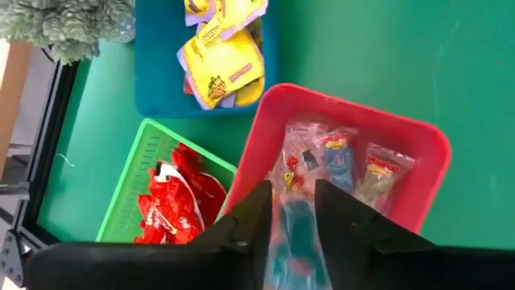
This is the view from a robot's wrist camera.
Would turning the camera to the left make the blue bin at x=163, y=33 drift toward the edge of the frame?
no
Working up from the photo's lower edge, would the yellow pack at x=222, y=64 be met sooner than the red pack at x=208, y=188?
no
